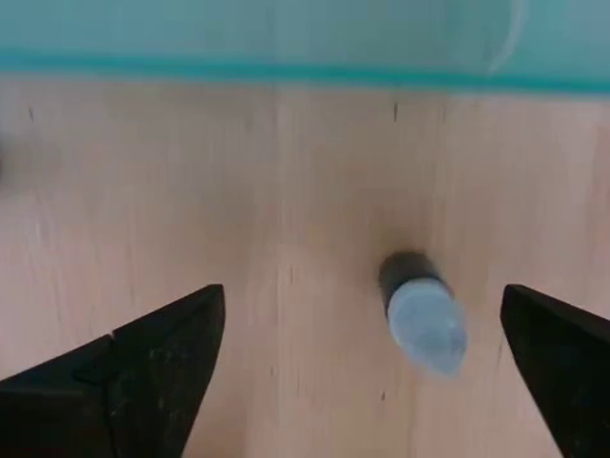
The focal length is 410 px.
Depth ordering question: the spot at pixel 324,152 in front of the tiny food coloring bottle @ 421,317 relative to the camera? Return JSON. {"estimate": false}
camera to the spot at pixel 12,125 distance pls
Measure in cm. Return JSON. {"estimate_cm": 12.6}
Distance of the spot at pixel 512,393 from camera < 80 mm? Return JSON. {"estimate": false}
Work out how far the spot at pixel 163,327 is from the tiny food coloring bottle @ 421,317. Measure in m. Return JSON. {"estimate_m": 0.056}
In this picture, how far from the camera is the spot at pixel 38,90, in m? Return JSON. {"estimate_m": 0.123}
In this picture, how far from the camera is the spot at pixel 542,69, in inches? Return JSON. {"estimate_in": 4.5}
